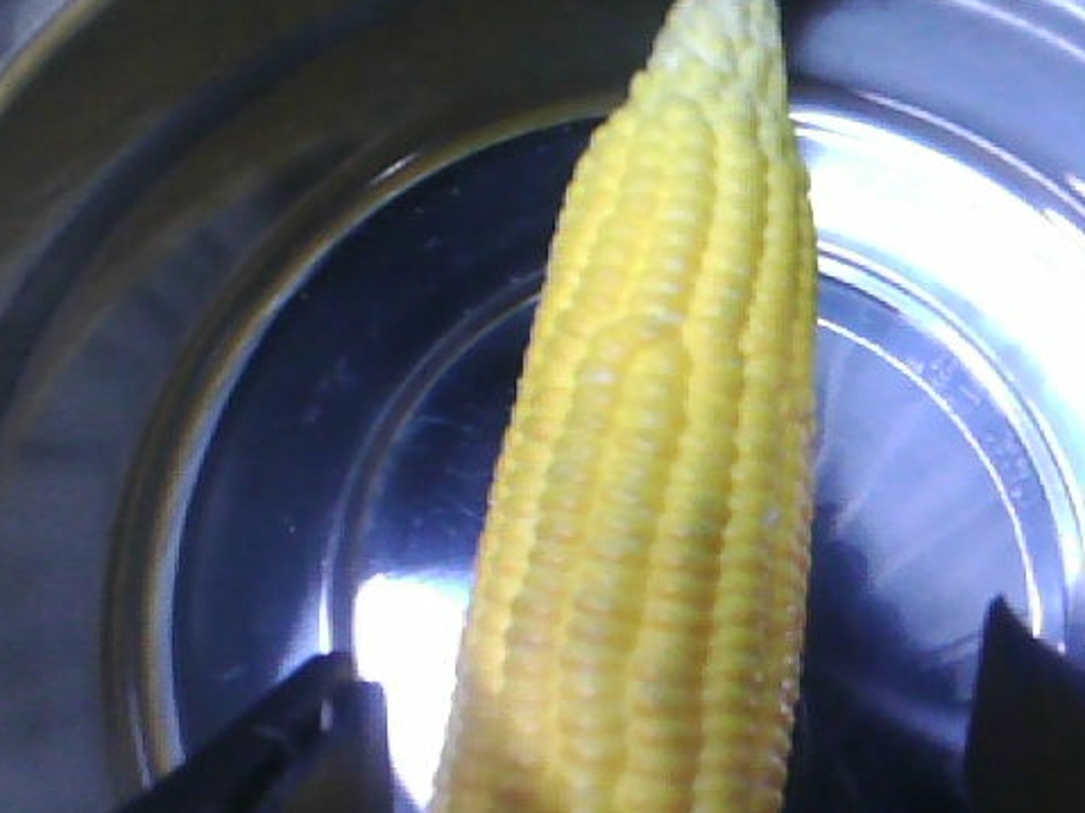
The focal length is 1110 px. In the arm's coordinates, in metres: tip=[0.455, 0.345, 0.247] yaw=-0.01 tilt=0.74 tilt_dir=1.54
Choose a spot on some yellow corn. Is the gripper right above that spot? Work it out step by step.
Yellow corn: at (660, 517)
Where the gripper would land: (680, 730)
Error right in the image ≈ -0.002 m
Error up in the image ≈ 0.023 m
Image right, in the arm's axes = (cos(yaw), sin(yaw)) = (cos(-0.01), sin(-0.01)) = (1.000, -0.010)
Image up, in the arm's axes = (-sin(yaw), cos(yaw)) = (0.010, 1.000)
Move = error right × image right + error up × image up = -0.002 × (1.000, -0.010) + 0.023 × (0.010, 1.000) = (-0.002, 0.023) m
New position = tip + move = (0.455, 0.345) + (-0.002, 0.023) = (0.453, 0.368) m
Distance to move = √((-0.002)² + 0.023²) = 0.023 m
Lined up (within 0.02 m)? 0.023 ≥ 0.02, so no
